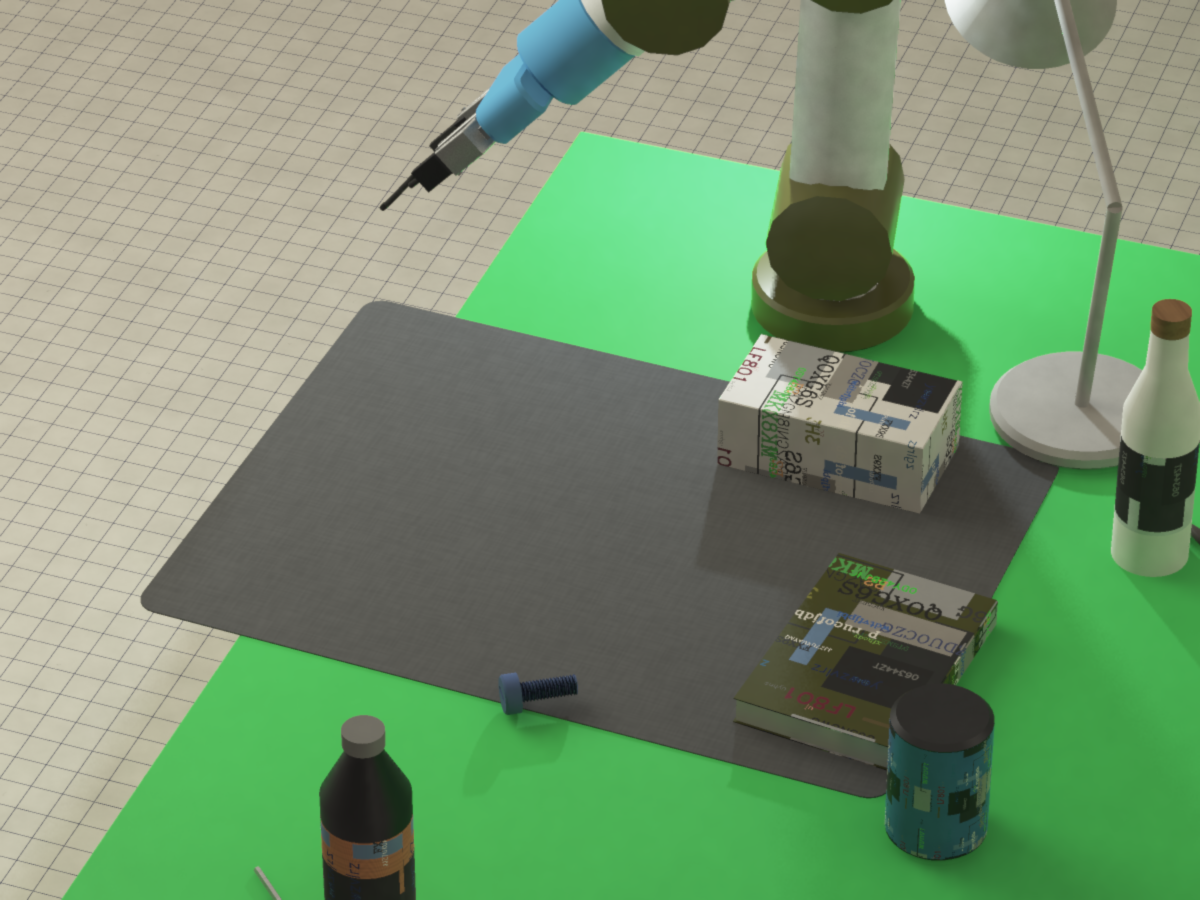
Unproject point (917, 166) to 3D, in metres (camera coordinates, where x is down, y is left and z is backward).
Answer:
(-0.319, -0.357, -5.086)

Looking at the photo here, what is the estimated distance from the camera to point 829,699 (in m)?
3.341

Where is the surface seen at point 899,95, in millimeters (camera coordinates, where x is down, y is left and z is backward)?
(-408, -344, -5204)

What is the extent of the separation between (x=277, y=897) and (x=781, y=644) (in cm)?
44.6

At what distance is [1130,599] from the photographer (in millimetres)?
3473

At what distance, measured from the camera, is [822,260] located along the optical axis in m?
3.688

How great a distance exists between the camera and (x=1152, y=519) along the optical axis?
3462 millimetres

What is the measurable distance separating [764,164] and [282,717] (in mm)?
1851

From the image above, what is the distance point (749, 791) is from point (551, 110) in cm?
199.4

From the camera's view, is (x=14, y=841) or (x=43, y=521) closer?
(x=14, y=841)

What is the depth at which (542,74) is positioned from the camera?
12.037 feet

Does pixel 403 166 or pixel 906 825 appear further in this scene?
pixel 403 166

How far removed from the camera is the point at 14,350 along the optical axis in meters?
4.805

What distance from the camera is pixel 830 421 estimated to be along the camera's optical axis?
3.545 m

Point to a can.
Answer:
(939, 771)

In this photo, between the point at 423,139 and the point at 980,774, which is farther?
the point at 423,139

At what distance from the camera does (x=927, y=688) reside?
321.8cm

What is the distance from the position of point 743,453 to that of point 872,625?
0.241m
